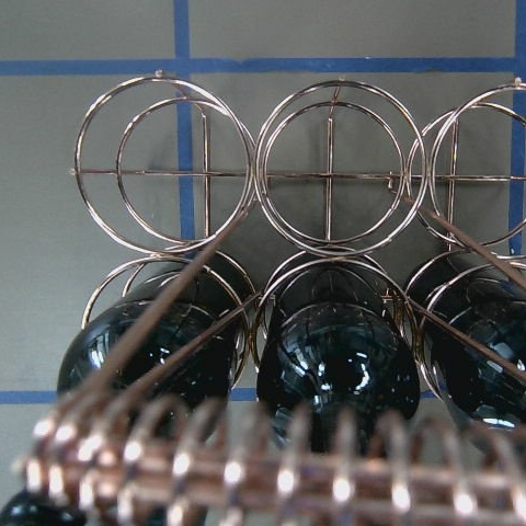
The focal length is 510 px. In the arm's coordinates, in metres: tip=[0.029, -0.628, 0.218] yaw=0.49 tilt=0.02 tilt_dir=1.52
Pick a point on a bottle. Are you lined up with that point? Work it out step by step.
Bottle: pixel (336, 353)
Where the gripper would land: (344, 407)
Offset right in the image ≈ -0.002 m
Offset up in the image ≈ 0.019 m
Image right, in the arm's axes = (cos(yaw), sin(yaw)) = (cos(0.49), sin(0.49)) = (0.882, 0.471)
Image up, in the arm's axes = (-sin(yaw), cos(yaw)) = (-0.471, 0.882)
Move = offset right × image right + offset up × image up = -0.002 × (0.882, 0.471) + 0.019 × (-0.471, 0.882) = (-0.011, 0.016) m
Goal = tip + move = (0.029, -0.628) + (-0.011, 0.016) = (0.018, -0.612) m
Length of the move = √((-0.011)² + 0.016²) = 0.019 m
Lined up (within 0.02 m)? 0.019 < 0.02, so yes
